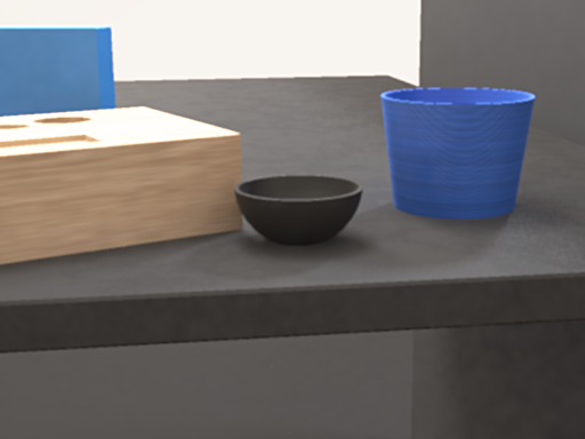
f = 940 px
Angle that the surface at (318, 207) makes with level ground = 79 deg
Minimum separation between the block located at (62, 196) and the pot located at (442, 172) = 118 millimetres
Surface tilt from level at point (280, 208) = 78 deg
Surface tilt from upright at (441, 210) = 8 deg
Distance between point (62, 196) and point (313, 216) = 159 millimetres
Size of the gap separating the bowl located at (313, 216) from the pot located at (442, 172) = 60 millimetres
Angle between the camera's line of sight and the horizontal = 14 deg
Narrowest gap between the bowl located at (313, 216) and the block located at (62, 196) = 6 millimetres
